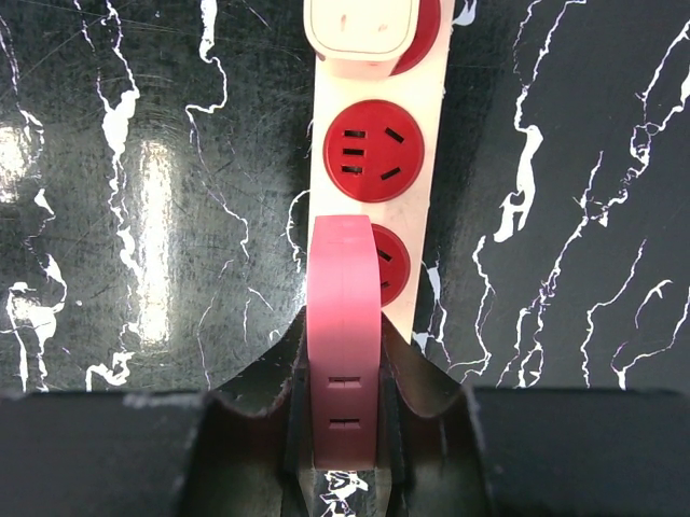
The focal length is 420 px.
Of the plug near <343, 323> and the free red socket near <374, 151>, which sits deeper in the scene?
free red socket

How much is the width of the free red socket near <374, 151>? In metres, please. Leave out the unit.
0.036

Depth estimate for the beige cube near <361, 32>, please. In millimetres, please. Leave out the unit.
108

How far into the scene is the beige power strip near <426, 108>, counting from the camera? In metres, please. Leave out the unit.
0.149

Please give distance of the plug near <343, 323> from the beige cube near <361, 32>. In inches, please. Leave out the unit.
2.9

